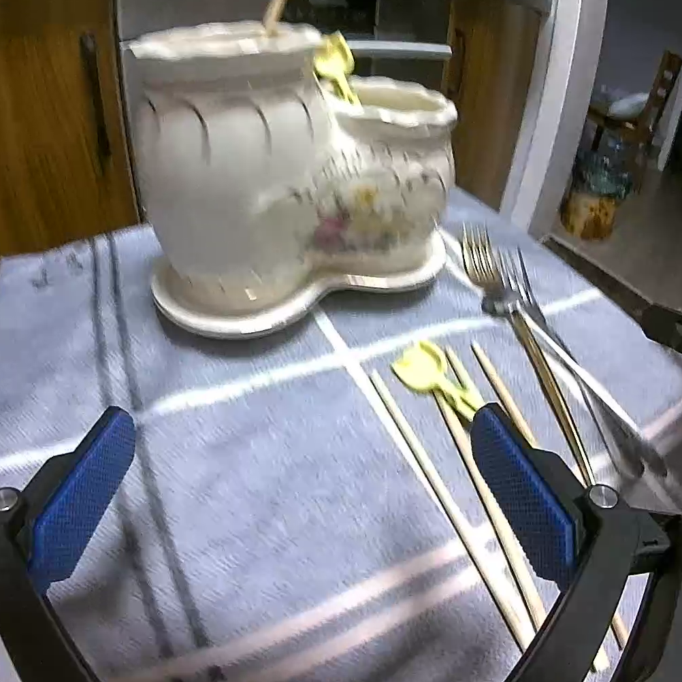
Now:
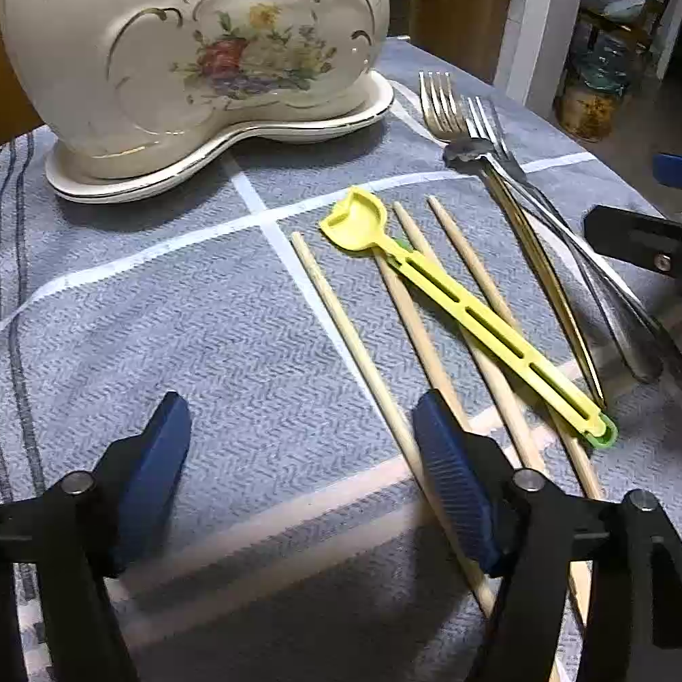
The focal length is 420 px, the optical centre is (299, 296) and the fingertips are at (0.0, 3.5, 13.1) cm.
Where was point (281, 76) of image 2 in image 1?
[369, 242]
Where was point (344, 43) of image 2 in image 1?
[422, 221]
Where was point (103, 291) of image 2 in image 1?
[220, 411]
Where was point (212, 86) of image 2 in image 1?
[318, 248]
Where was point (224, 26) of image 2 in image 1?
[337, 203]
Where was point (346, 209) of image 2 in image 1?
[413, 355]
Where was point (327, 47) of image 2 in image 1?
[408, 223]
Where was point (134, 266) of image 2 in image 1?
[244, 392]
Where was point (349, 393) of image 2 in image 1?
[421, 497]
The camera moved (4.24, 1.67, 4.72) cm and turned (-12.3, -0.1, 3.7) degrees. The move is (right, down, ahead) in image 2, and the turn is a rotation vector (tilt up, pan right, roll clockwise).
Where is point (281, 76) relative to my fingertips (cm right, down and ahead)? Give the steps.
In image 1: (369, 242)
Lens distortion: large, but it has little effect on this depth
With the camera's turn undone = (369, 242) rotated by (12.3, 0.1, -3.7) degrees = (367, 141)
Shift in x = 367 - 281 = 86 px
Pixels from centre = 367 - 299 = 68 px
Depth = (focal length · move right - pixels from centre · move ahead) / shift = (420 · 4.24 - 68 · 4.72) / 86 = (1780.8 - 320.96) / 86 = 1459.84 / 86 = 17.0 cm
Right of the camera ≈ -0.8 cm
Down from the camera ≈ -9.8 cm
Offset = (right, down, depth) - fingertips = (-0.8, -9.8, 17.0) - (0.0, 3.5, 13.1) = (-0.8, -13.3, 3.9) cm
Between the fingers? no
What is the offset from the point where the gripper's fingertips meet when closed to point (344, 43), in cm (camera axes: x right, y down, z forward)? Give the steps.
In image 1: (422, 221)
Lens distortion: large, but it has little effect on this depth
With the camera's turn undone = (422, 221) rotated by (12.3, 0.1, -3.7) degrees = (423, 114)
Shift in x = 423 - 344 = 79 px
Pixels from centre = 423 - 299 = 124 px
Depth = (focal length · move right - pixels from centre · move ahead) / shift = (420 · 4.24 - 124 · 4.72) / 79 = (1780.8 - 585.28) / 79 = 1195.52 / 79 = 15.1 cm
Right of the camera ≈ 1.9 cm
Down from the camera ≈ -10.5 cm
Offset = (right, down, depth) - fingertips = (1.9, -10.5, 15.1) - (0.0, 3.5, 13.1) = (1.9, -14.0, 2.0) cm
Between the fingers? no
